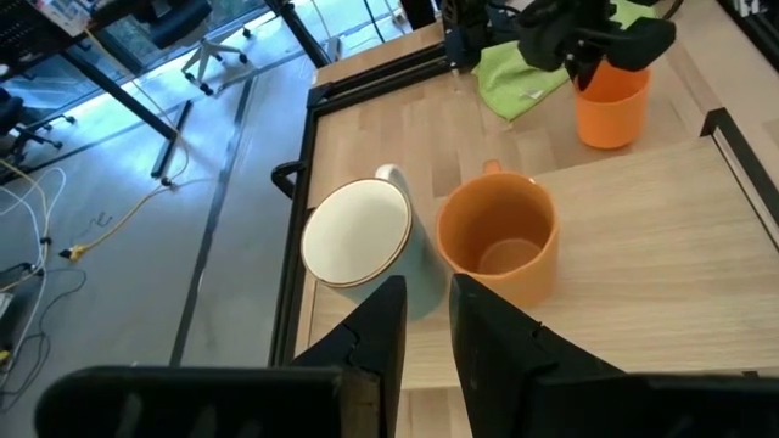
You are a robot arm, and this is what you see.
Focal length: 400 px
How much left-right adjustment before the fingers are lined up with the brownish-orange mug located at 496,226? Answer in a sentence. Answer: Taken left-right from the claw, the brownish-orange mug located at 496,226 is located 7.9 centimeters to the right.
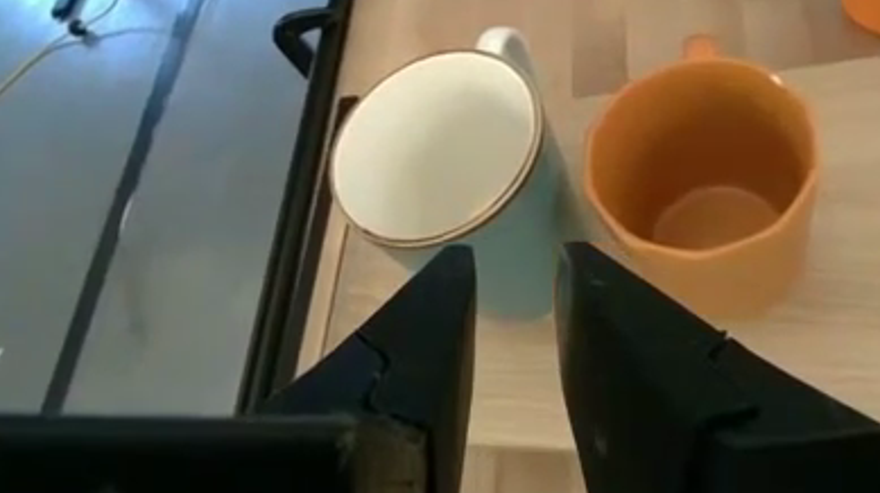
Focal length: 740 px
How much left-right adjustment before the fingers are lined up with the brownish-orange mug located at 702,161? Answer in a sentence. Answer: Taken left-right from the claw, the brownish-orange mug located at 702,161 is located 10.6 centimeters to the right.
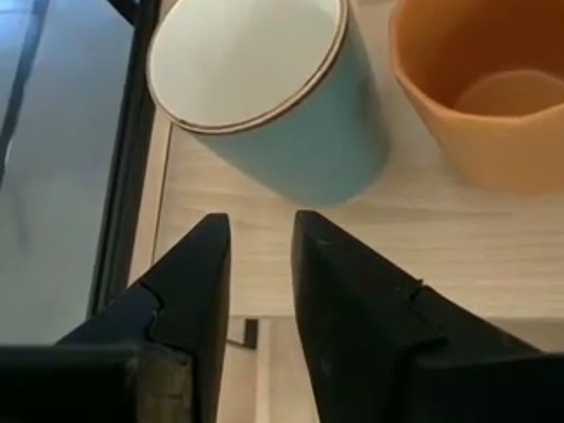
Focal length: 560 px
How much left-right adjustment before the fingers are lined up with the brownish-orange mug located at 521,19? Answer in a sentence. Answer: Taken left-right from the claw, the brownish-orange mug located at 521,19 is located 13.2 centimeters to the right.
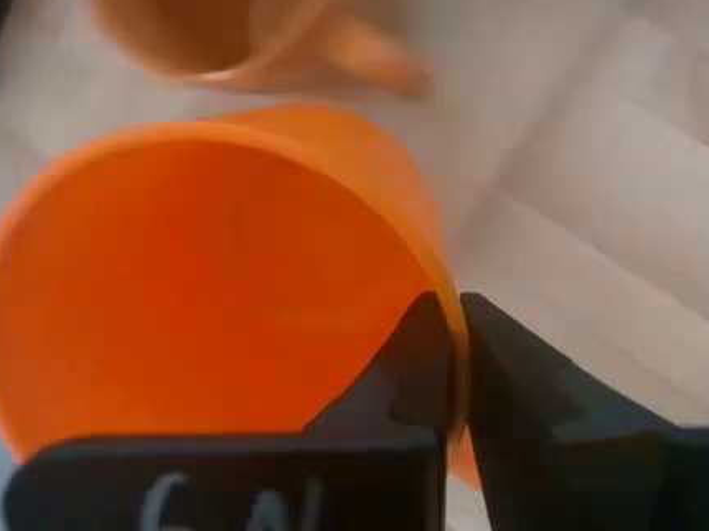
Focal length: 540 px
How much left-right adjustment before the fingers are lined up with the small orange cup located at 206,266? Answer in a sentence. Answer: Taken left-right from the claw, the small orange cup located at 206,266 is located 6.7 centimeters to the left.
